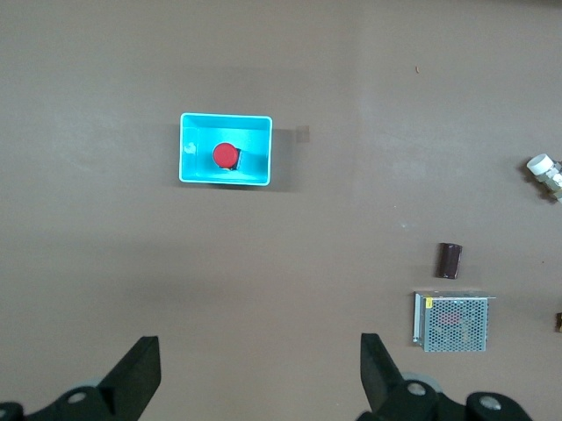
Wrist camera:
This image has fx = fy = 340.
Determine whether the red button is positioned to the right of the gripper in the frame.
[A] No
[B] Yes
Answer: [A]
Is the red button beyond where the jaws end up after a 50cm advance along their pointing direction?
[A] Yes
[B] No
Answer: [B]
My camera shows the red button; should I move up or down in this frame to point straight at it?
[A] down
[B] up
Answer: [B]
